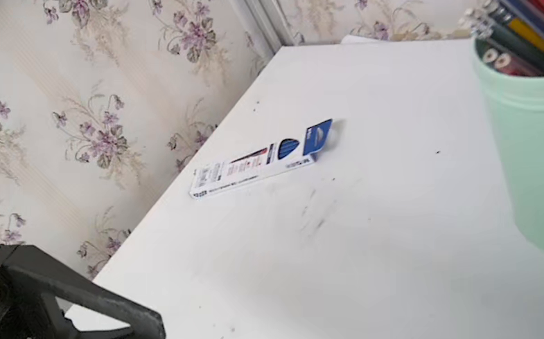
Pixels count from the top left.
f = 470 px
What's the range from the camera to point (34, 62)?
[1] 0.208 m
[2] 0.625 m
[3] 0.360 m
2
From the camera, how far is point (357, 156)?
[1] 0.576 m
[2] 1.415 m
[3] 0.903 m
1
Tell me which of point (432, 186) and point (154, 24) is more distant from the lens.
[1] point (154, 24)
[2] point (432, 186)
1
